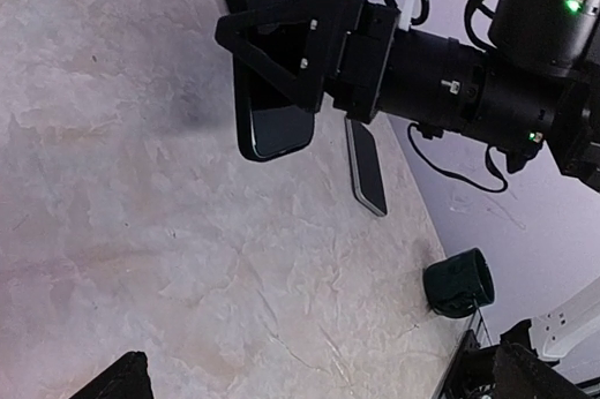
Could you work out how far sideways the hand needs to shift to line up with the phone at (368,190)? No need to be exact.
Answer:
right 7 centimeters
Tell me how much farther the gripper must advance to line up with the phone at (368,190). No need to be exact.
Answer:
40 centimeters
